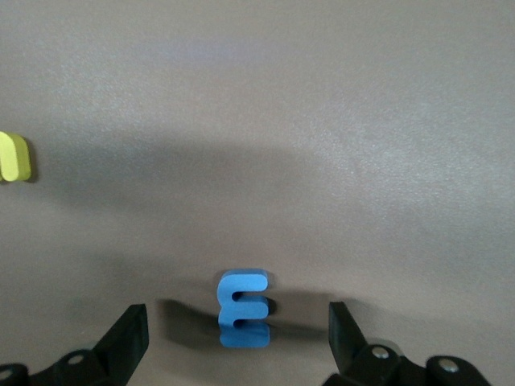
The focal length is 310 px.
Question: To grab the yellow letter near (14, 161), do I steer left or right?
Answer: left

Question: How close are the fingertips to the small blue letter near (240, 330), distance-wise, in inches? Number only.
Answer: 0.6

